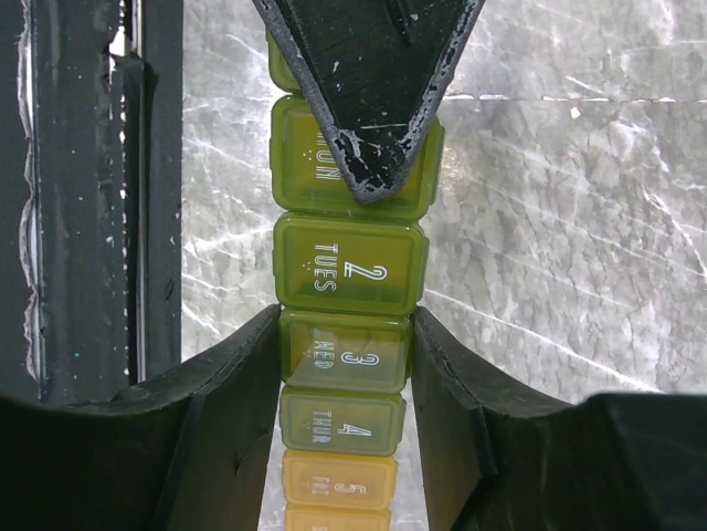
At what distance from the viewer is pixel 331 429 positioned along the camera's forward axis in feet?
0.48

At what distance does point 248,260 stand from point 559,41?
243 millimetres

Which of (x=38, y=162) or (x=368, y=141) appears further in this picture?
(x=38, y=162)

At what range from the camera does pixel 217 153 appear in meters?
0.29

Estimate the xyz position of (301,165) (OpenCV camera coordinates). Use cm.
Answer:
(-1.5, -2.5, 11.0)

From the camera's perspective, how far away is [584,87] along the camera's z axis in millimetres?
271

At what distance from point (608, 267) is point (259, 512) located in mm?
253

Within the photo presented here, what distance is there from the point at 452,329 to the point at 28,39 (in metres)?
0.34

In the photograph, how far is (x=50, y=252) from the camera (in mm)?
293

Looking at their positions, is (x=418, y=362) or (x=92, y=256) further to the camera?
(x=92, y=256)

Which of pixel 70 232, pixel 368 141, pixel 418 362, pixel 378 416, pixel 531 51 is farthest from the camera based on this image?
pixel 70 232

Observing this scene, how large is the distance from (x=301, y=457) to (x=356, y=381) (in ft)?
0.13

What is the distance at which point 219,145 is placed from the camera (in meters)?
0.29

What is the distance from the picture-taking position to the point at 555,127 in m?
0.27

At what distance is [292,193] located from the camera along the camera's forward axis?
0.370 ft

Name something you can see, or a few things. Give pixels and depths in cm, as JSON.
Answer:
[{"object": "containers", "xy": [348, 266], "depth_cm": 11.9}]

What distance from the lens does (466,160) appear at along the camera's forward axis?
27.7cm

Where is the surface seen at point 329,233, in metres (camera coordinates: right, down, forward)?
(-0.008, -0.008, 0.116)
